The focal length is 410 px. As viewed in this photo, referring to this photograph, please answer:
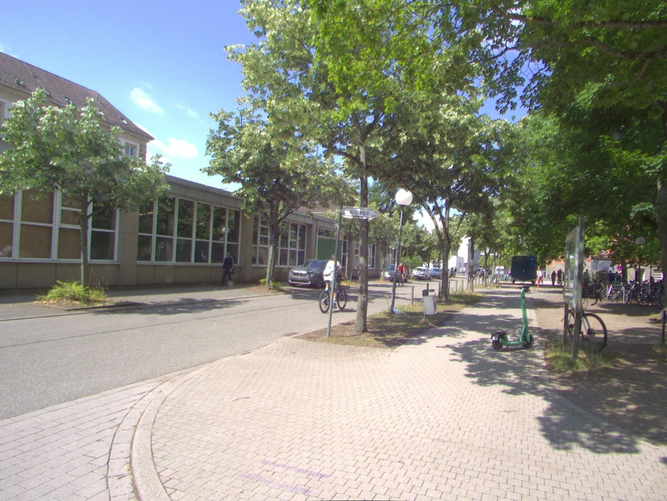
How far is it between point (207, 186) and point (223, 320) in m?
11.5

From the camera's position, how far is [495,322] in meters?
11.5

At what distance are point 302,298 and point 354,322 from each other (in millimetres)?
7454

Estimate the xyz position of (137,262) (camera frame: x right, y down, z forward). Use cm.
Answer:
(-809, 48, 1744)

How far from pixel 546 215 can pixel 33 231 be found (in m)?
25.0

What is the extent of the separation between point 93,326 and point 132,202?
642 centimetres

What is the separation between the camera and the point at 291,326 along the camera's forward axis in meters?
10.4

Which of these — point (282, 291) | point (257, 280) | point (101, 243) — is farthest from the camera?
point (257, 280)

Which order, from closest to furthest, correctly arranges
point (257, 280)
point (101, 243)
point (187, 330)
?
point (187, 330)
point (101, 243)
point (257, 280)

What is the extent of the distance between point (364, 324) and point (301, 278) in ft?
49.7

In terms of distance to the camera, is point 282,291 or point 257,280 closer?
point 282,291

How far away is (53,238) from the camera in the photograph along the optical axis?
15042mm

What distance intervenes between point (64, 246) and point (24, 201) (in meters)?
1.99

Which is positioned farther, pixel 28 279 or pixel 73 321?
pixel 28 279

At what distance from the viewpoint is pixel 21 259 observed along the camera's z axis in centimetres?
1407

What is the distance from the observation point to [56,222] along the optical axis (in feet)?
49.5

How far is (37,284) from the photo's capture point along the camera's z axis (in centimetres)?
1442

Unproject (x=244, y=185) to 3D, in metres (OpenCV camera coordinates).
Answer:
(-3.71, -2.61, 17.39)

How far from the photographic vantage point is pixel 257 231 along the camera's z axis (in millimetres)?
25449

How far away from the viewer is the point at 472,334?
30.4 feet

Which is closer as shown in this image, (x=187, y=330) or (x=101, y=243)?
(x=187, y=330)

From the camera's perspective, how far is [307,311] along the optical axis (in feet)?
43.8

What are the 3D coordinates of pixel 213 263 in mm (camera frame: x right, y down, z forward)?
(-6348, 651, 22164)
